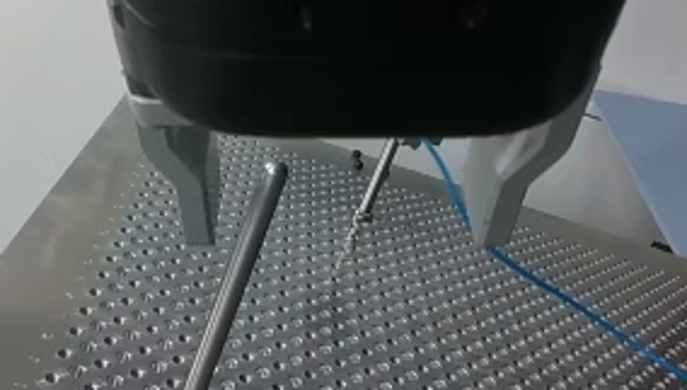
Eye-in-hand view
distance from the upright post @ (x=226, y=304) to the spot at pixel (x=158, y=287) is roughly 151 mm
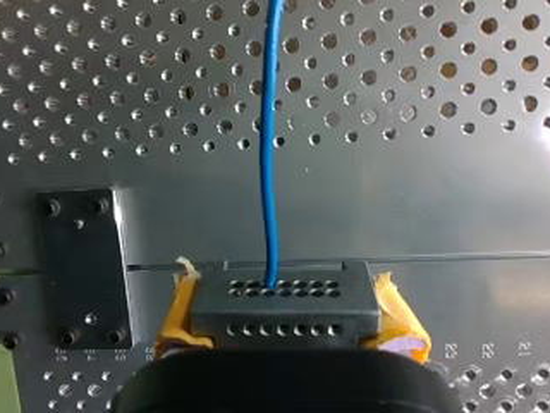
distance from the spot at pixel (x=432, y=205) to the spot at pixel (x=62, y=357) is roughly 246 mm
